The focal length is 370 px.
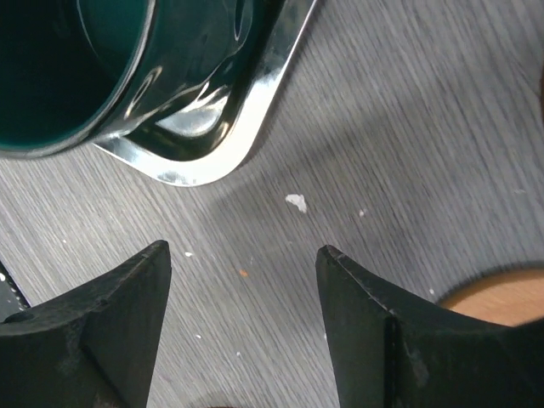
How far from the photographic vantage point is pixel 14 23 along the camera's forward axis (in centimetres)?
12.3

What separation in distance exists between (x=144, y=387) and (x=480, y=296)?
0.128m

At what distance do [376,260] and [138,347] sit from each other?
0.336 ft

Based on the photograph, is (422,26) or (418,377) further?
(422,26)

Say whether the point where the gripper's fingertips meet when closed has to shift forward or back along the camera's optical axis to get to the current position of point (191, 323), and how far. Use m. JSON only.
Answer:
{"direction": "forward", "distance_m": 0.048}

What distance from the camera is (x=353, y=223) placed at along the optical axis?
158mm

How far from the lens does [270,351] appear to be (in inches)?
7.46

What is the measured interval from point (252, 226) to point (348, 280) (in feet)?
0.240

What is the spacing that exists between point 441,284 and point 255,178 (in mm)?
90

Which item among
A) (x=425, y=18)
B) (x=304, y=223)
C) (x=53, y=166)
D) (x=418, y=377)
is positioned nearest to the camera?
(x=418, y=377)

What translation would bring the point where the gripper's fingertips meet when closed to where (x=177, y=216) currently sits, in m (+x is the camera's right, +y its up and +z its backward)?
(-0.034, 0.014, -0.030)

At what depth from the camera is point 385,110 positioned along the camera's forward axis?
141 mm

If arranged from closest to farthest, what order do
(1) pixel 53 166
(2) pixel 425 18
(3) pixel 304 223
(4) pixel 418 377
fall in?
(4) pixel 418 377 → (2) pixel 425 18 → (3) pixel 304 223 → (1) pixel 53 166

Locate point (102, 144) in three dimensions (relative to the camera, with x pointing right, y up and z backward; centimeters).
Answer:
(-8.1, 2.8, -17.0)

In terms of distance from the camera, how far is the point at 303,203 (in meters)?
0.161

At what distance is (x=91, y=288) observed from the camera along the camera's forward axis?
93 millimetres

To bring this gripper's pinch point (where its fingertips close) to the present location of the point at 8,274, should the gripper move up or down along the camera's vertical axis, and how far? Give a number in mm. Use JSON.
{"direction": "down", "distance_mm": 25}

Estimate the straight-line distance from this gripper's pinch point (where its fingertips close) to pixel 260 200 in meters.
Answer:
0.028

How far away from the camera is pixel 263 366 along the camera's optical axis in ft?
0.635

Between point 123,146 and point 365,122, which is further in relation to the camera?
point 123,146

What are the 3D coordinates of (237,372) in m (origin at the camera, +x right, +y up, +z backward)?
(-0.019, -0.093, -0.200)

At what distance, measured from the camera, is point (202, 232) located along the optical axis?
0.582ft

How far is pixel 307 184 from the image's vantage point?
158mm

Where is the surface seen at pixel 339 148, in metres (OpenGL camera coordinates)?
(0.027, 0.022, -0.150)

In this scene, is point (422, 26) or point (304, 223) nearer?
point (422, 26)

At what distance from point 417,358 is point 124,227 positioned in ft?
0.531

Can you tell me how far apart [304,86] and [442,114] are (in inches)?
2.03
